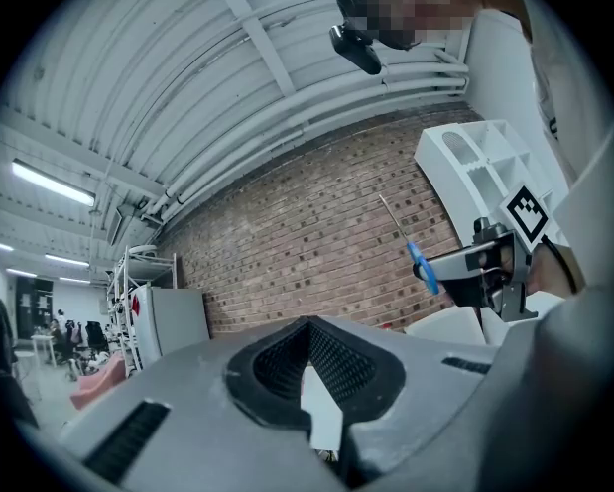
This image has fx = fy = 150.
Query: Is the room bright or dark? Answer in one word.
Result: Bright
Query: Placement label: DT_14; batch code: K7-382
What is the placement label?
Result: The placement label is DT_14.
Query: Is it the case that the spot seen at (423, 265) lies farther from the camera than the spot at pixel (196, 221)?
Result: nope
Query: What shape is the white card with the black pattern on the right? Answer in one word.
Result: Square
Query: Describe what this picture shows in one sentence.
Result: A wide-angle view from a gripper shows a room with a brick wall, a white ceiling with pipes, white shelving, and another gripper holding a thin tool with a blue handle.
